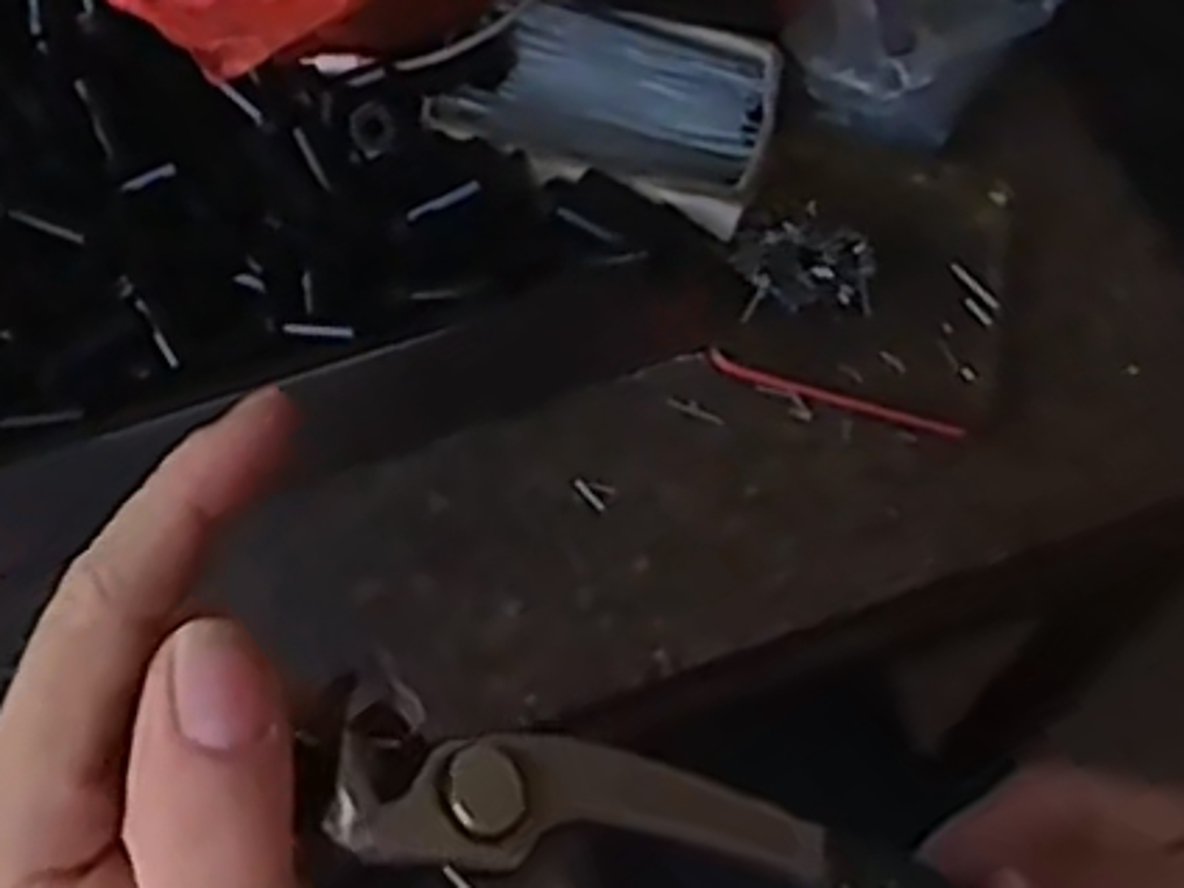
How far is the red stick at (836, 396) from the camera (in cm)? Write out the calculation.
Edges: (707, 359), (965, 438)
Physical span ~ 9.6 cm
Apparent span = sqrt((965 - 707)**2 + (438 - 359)**2) = 270 px
Focal length ~ 1560 px
Distance = focal length * physical span / apparent span = 1560 * 9.6 / 270 = 55.5 cm
